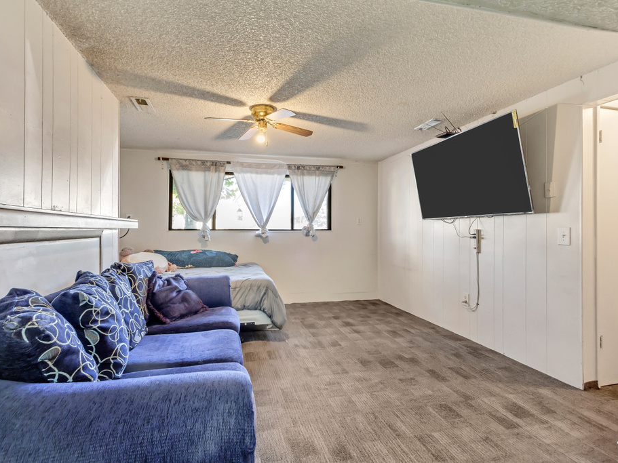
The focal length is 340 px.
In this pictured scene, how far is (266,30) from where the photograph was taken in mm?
1884

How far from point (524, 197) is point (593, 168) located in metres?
0.46

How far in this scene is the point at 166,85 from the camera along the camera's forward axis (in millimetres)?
2615

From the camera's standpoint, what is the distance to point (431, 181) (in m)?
3.83

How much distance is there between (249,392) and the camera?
3.31 feet

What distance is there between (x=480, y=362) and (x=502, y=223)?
125 centimetres

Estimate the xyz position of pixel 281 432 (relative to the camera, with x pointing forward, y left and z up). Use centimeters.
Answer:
(188, 15, -111)

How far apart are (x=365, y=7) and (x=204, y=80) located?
133 centimetres

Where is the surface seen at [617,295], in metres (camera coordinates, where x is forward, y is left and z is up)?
(2.58, -2.27, -0.47)

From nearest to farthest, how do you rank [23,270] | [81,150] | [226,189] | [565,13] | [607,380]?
[565,13], [23,270], [81,150], [607,380], [226,189]

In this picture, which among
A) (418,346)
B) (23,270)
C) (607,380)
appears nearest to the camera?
(23,270)

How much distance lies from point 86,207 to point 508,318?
348 centimetres

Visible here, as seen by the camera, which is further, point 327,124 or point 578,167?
point 327,124

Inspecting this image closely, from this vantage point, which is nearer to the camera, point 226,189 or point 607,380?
point 607,380

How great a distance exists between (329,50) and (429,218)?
2587mm

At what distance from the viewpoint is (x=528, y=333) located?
9.48 ft

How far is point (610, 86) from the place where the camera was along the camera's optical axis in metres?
2.36

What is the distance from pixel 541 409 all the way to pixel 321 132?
313 centimetres

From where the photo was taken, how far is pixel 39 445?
0.81 metres

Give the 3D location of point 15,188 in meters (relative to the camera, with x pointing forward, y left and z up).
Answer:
(1.44, 1.27, 0.19)

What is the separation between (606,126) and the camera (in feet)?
8.45

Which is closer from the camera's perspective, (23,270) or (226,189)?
(23,270)

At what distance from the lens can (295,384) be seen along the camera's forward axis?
2461 mm
